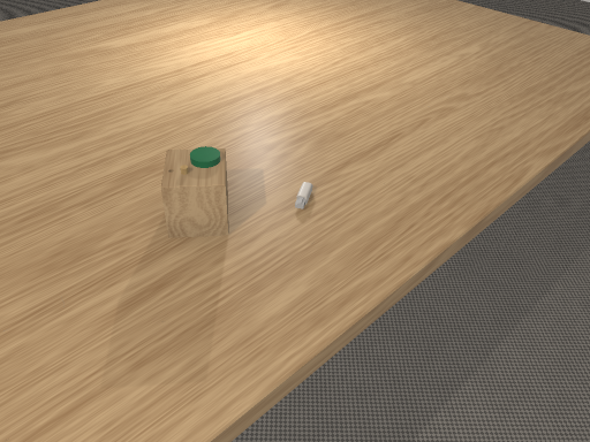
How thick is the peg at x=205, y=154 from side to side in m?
0.037

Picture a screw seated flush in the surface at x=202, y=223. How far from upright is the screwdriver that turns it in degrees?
90

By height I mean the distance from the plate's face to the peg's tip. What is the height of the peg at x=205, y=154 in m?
0.009

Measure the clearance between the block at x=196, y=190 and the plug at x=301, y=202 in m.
0.088

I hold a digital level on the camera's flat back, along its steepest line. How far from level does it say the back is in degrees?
52

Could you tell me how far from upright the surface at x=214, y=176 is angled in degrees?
90

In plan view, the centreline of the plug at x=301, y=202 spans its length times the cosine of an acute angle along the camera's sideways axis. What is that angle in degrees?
76

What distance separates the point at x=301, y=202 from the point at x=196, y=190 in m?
0.151

